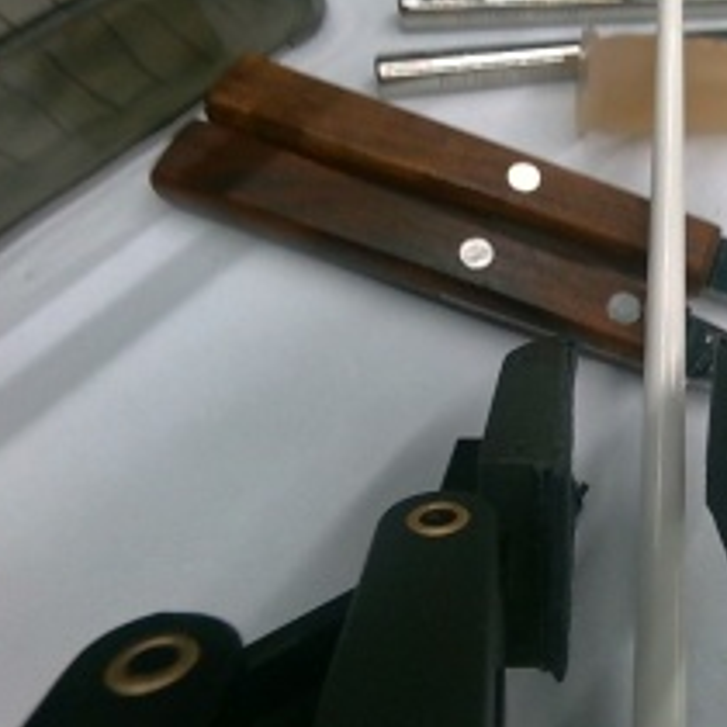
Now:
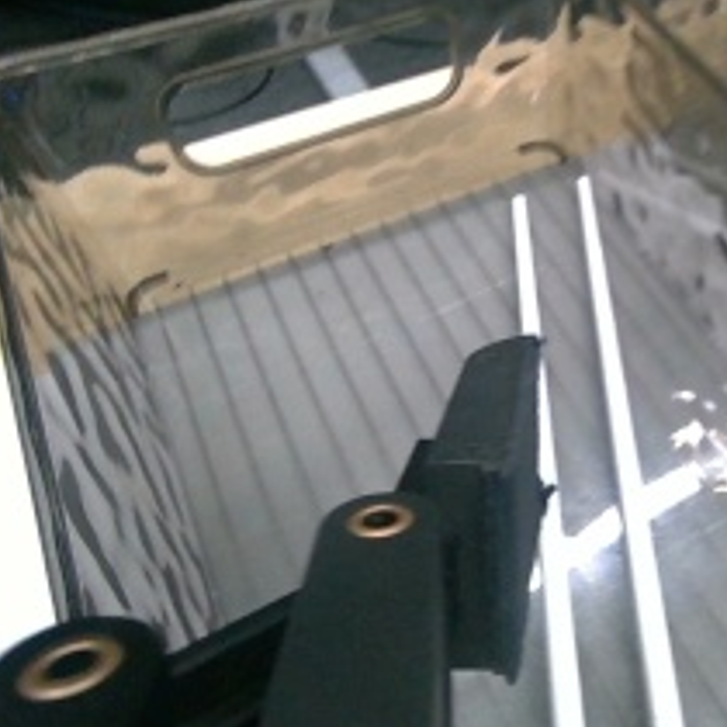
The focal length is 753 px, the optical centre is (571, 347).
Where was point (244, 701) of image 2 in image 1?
on the gripper
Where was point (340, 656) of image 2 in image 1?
on the gripper
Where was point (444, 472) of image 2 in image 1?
on the gripper
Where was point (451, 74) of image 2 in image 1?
out of view
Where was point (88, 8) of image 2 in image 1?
out of view
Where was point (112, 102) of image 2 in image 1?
out of view
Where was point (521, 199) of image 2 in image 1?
out of view
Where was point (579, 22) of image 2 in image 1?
out of view
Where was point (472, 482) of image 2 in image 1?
on the gripper
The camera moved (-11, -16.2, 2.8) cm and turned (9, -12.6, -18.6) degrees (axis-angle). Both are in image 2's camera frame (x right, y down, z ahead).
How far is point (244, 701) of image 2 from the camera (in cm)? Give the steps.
Match in image 1: it moves with the camera, so can't triangulate
Depth by eye: about 6.3 cm
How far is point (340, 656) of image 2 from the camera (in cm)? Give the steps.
Match in image 1: it moves with the camera, so can't triangulate
Depth by eye: about 5.4 cm
